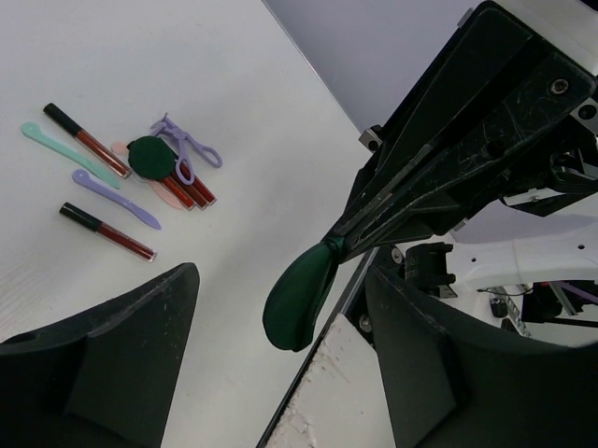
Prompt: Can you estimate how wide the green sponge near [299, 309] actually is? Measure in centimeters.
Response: 2.1 cm

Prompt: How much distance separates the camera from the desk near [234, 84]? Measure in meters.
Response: 0.558 m

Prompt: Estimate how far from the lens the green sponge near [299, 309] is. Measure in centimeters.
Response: 14.4 cm

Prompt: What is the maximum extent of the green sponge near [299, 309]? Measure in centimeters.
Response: 4.5 cm

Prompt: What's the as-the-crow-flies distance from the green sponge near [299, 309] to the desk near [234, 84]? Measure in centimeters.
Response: 49.5 cm

